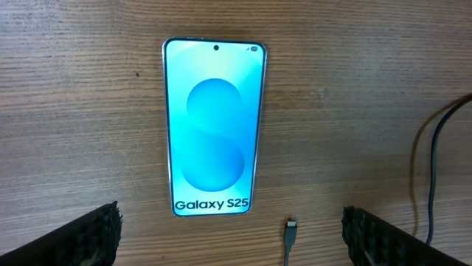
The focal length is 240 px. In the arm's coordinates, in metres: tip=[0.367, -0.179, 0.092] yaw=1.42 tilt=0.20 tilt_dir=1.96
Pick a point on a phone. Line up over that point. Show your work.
Phone: pixel (214, 69)
Spot straight below the gripper: (213, 133)
Gap right in the image ≈ 0.002 m
Gap up in the image ≈ 0.049 m
Image right, in the arm's axes = (cos(yaw), sin(yaw)) = (cos(1.42), sin(1.42)) = (0.150, 0.989)
Image up, in the arm's axes = (-sin(yaw), cos(yaw)) = (-0.989, 0.150)
Move = gap right × image right + gap up × image up = 0.002 × (0.150, 0.989) + 0.049 × (-0.989, 0.150) = (-0.048, 0.009) m
Target = tip + move = (0.367, -0.179) + (-0.048, 0.009) = (0.319, -0.170) m
Length of the move = √((-0.048)² + 0.009²) = 0.049 m
Lined up before moving (within 0.02 m)? 0.049 ≥ 0.02, so no
